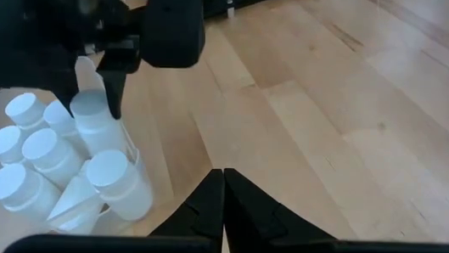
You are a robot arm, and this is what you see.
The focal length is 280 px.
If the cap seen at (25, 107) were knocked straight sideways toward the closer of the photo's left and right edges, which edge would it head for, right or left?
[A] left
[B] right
A
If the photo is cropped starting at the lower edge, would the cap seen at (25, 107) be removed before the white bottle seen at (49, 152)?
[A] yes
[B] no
B
